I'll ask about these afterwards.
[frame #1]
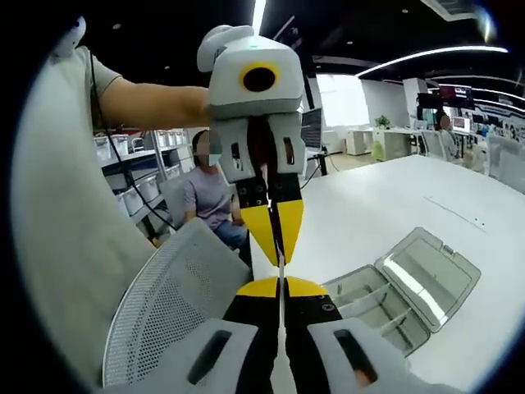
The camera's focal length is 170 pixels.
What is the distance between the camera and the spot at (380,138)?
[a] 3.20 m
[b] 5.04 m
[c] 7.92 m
[a]
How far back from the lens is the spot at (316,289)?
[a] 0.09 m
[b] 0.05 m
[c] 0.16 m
[a]
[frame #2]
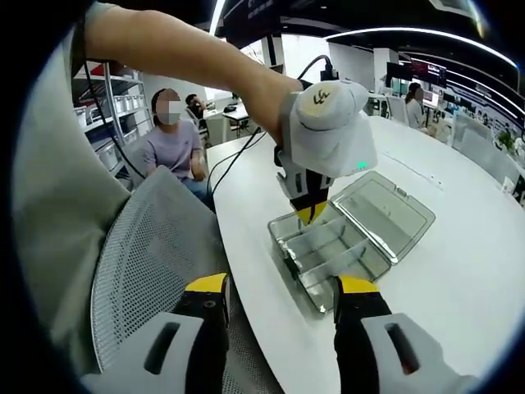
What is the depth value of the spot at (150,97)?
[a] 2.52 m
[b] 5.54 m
[a]
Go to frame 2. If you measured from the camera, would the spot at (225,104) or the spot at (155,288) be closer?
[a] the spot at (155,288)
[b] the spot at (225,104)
[a]
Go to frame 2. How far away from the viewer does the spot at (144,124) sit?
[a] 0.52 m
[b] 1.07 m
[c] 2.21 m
[c]
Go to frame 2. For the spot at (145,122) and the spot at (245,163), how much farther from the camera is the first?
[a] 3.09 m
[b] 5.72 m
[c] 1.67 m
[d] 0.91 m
[c]
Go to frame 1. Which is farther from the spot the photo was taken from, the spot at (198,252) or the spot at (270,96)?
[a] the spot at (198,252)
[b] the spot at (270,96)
[a]
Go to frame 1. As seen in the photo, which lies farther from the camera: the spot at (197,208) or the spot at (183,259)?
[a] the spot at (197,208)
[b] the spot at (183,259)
[a]
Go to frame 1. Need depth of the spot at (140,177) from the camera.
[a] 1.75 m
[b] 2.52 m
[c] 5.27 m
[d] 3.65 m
[a]
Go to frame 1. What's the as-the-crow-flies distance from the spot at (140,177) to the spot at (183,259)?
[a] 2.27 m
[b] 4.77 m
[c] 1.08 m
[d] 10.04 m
[a]
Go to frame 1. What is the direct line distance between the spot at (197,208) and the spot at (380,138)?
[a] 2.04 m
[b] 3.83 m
[b]
